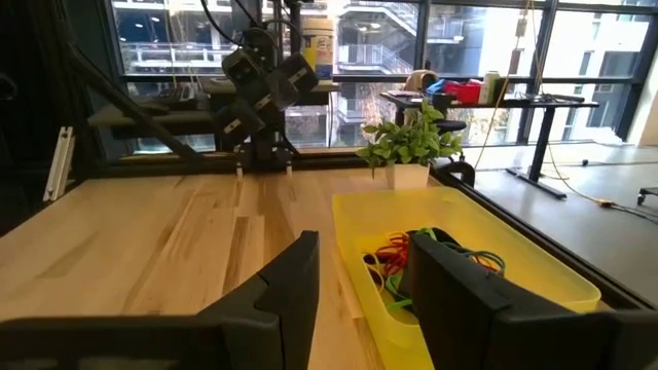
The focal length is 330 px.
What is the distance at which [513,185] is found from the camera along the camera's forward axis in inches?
124.33

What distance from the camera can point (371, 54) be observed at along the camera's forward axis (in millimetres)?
3440

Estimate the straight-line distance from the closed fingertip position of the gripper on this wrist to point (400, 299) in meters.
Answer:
0.267

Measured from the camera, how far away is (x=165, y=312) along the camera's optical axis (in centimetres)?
32.8

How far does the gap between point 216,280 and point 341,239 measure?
156 mm

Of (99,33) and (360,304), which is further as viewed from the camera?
(99,33)

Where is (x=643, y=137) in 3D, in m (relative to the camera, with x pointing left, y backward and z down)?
(-3.739, -4.027, -0.593)

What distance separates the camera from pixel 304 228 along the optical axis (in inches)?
19.66

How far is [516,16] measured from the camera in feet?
11.566

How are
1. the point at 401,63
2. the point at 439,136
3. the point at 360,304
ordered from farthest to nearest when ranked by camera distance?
the point at 401,63
the point at 439,136
the point at 360,304

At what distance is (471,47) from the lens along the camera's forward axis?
11.697ft

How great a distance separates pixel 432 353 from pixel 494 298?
0.102 ft

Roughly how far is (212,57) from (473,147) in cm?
285.3

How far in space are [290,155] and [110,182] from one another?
0.365 m

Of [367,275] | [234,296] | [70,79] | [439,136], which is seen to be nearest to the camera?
[234,296]

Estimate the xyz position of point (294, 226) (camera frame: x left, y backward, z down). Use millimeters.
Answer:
(65, -506, 62)

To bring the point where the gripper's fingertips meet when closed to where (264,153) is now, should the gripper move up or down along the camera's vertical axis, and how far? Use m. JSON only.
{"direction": "up", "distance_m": 0.088}

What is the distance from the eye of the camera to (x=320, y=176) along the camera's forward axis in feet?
2.352

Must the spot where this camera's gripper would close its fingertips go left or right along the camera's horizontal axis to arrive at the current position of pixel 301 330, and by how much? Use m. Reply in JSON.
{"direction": "left", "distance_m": 0.019}

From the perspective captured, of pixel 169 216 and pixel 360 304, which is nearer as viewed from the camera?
pixel 360 304

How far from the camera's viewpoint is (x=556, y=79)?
382.4 cm

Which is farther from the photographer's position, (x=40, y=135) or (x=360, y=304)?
(x=40, y=135)

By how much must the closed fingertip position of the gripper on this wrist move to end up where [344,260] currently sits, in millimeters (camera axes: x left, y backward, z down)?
(1, -304, 74)

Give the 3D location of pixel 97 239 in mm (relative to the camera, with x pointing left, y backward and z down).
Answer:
(331, -453, 75)

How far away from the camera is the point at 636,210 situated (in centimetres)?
258.3

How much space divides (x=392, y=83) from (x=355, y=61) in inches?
18.31

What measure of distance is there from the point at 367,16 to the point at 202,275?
3463mm
